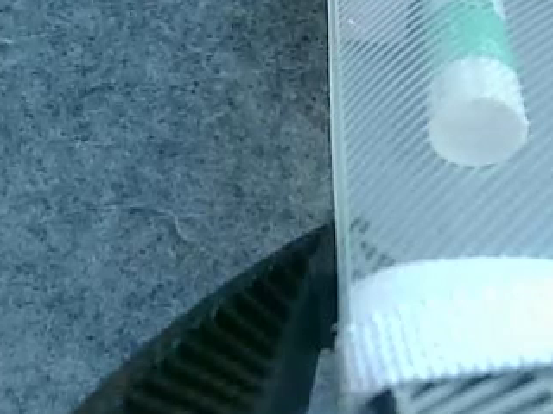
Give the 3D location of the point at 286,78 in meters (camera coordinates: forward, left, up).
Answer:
(0.247, -0.003, 0.041)

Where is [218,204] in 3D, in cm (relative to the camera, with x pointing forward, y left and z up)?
(24.8, 1.8, 0.1)

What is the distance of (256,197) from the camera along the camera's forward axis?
0.247 metres

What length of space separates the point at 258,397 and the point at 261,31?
0.169m

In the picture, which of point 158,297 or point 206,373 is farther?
point 158,297

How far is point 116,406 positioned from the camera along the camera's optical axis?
0.316ft

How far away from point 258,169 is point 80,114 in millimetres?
58

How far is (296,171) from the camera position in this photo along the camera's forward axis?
0.246 meters

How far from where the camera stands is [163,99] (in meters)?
0.250

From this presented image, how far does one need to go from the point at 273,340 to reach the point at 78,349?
6.12 inches

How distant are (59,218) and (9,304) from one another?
30 mm

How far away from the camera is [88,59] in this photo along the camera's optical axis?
0.252 meters

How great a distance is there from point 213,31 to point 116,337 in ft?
0.326

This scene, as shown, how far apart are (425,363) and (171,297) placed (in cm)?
16.1

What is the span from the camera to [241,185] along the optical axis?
0.248 meters

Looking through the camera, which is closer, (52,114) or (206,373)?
(206,373)

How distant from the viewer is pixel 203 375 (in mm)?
103

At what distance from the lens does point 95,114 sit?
0.826 feet

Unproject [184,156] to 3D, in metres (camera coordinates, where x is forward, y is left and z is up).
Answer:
(0.249, 0.029, 0.016)

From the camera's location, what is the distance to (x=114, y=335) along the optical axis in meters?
0.250
